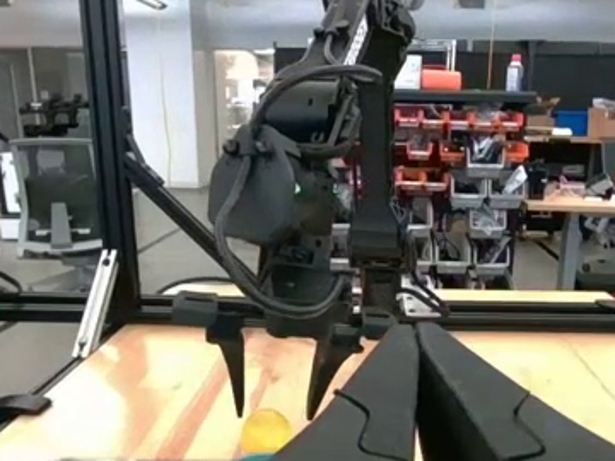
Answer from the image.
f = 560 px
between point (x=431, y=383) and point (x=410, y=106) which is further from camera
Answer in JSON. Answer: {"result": "point (x=410, y=106)"}
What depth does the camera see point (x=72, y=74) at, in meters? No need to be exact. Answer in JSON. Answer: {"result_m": 4.7}
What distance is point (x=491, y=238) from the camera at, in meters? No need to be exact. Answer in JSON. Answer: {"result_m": 2.2}
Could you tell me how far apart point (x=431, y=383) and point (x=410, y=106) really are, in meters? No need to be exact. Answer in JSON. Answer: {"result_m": 2.2}
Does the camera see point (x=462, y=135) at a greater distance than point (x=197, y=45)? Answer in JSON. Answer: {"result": false}
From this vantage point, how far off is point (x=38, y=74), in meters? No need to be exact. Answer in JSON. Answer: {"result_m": 4.8}
